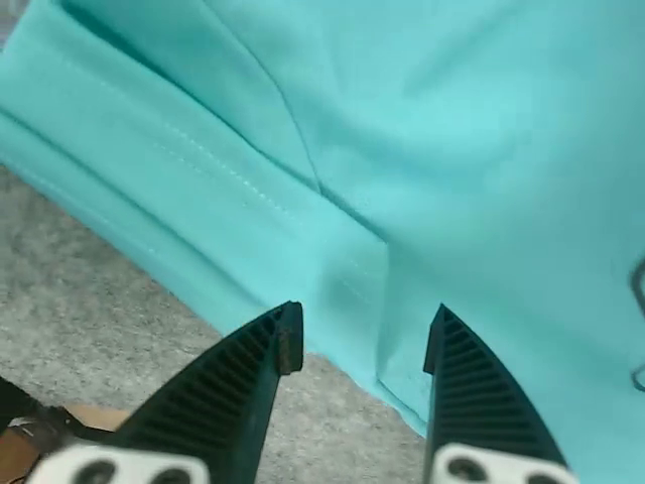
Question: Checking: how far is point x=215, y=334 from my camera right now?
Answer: 18.6 centimetres

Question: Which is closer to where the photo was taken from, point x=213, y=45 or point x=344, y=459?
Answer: point x=213, y=45

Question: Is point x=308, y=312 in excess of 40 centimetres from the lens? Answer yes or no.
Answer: no

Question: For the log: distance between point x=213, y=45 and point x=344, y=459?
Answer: 20.1 centimetres

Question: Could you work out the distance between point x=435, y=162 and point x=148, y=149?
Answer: 8.2 centimetres

